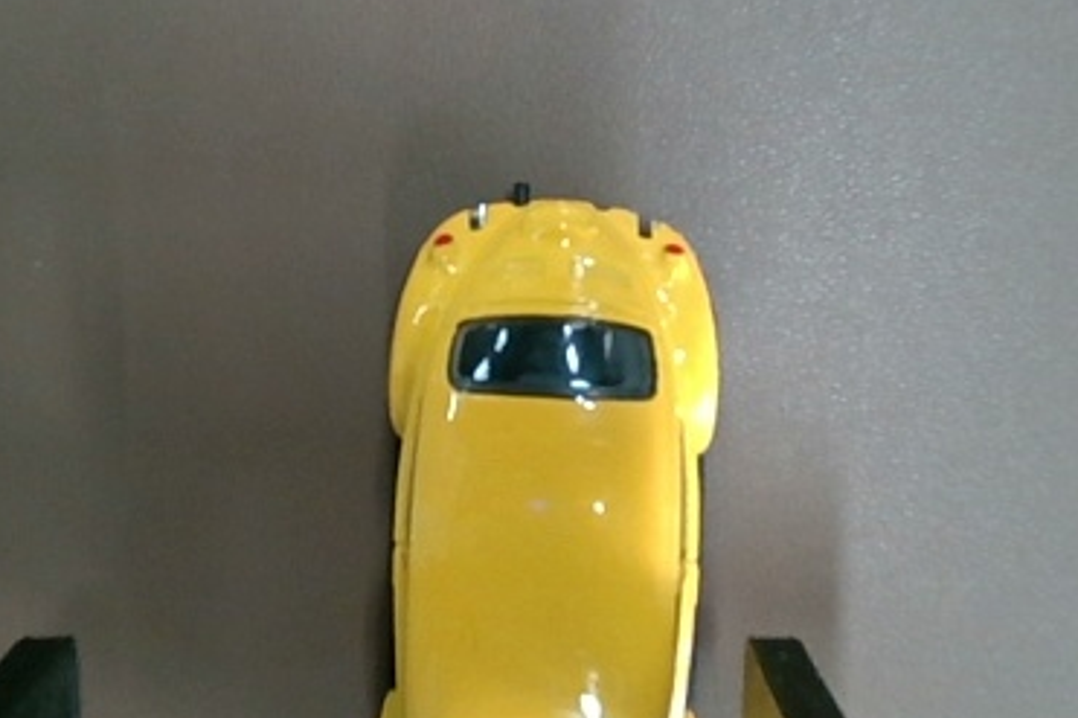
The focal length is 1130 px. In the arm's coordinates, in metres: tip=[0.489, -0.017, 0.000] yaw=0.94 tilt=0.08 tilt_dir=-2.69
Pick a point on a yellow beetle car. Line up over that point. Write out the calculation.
Yellow beetle car: pixel (544, 646)
Where the gripper would land: (414, 659)
Offset right in the picture ≈ 0.020 m
Offset up in the picture ≈ 0.013 m
Picture right, in the arm's axes = (cos(yaw), sin(yaw)) = (cos(0.94), sin(0.94)) = (0.590, 0.808)
Picture up, in the arm's axes = (-sin(yaw), cos(yaw)) = (-0.808, 0.590)
Move = offset right * picture right + offset up * picture up = 0.020 * (0.590, 0.808) + 0.013 * (-0.808, 0.590) = (0.001, 0.024) m
Target = tip + move = (0.489, -0.017) + (0.001, 0.024) = (0.490, 0.007) m
Distance to move = sqrt(0.001^2 + 0.024^2) = 0.024 m
Already lined up (within 0.02 m)? 0.024 >= 0.02, so no
